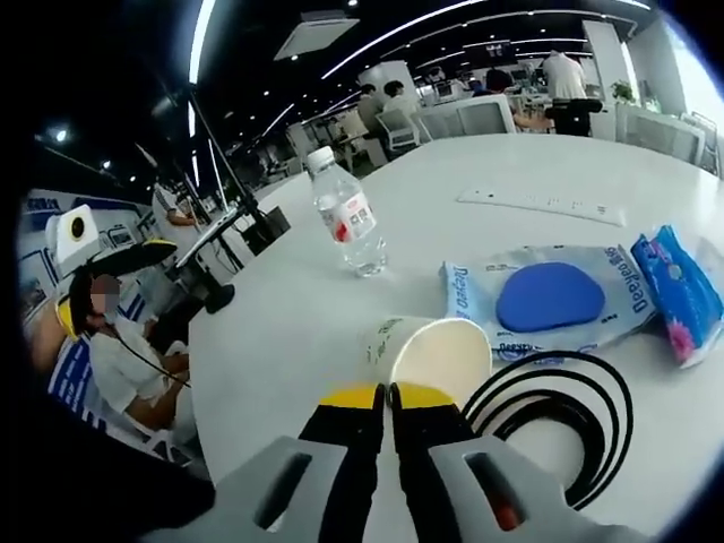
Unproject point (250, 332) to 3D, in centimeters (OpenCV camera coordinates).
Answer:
(-21.8, 9.2, 35.0)

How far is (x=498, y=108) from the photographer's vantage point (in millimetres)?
710

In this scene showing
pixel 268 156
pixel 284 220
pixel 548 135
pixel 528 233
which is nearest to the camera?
pixel 528 233

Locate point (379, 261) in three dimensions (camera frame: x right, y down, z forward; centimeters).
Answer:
(-0.3, -2.0, 32.9)

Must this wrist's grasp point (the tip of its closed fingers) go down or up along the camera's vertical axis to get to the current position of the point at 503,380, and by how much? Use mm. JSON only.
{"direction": "down", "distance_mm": 29}

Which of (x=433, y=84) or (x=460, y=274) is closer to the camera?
(x=460, y=274)

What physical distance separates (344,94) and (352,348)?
21.170 ft

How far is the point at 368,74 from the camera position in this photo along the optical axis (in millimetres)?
4203

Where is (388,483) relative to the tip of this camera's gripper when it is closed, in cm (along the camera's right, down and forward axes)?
(-0.6, 10.3, 0.5)

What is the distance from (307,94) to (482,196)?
6.140 metres

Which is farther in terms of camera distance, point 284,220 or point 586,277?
point 284,220

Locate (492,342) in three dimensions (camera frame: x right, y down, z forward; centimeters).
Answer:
(9.4, 5.6, 18.4)

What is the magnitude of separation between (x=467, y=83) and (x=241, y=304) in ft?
12.934

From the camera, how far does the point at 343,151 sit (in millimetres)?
4586

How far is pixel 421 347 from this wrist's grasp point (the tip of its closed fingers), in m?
0.019

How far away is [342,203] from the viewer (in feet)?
0.867

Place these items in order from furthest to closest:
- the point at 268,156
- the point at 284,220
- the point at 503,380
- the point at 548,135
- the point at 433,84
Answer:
the point at 268,156, the point at 433,84, the point at 284,220, the point at 548,135, the point at 503,380

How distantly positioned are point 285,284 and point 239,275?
260 millimetres

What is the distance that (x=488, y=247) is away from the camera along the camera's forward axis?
29.5 centimetres

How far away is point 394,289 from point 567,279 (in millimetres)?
205

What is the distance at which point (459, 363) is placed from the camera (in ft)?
0.443

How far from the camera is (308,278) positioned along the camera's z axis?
16.01 inches

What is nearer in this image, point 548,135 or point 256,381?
point 256,381

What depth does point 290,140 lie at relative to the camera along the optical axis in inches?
186.24

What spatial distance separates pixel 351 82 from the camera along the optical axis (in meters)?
4.535

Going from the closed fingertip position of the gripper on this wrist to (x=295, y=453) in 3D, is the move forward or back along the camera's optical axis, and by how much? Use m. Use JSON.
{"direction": "back", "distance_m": 0.074}

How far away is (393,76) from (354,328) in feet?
19.850
